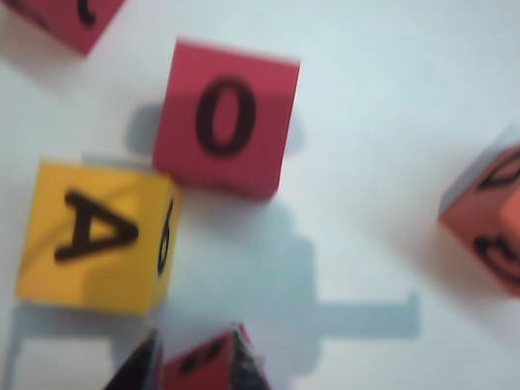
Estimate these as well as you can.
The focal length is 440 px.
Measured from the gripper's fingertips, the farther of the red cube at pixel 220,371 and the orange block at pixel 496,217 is the orange block.
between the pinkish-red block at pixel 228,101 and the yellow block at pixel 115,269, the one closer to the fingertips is the yellow block.
